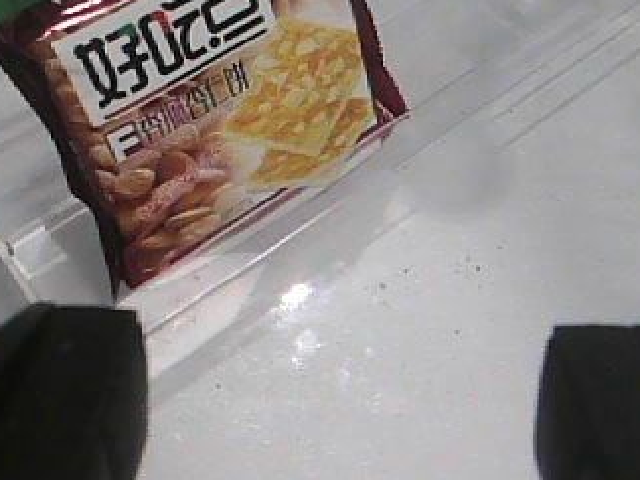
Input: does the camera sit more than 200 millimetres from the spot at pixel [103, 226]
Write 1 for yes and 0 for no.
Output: 1
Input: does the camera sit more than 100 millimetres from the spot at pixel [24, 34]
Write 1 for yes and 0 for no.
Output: 1
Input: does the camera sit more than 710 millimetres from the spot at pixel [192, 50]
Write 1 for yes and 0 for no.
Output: 0
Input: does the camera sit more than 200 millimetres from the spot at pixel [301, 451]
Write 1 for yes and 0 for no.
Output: 1
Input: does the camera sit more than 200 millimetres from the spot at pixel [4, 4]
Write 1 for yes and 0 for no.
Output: 1
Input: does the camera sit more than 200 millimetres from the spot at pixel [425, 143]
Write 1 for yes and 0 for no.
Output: 1
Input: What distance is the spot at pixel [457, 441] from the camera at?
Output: 366 millimetres
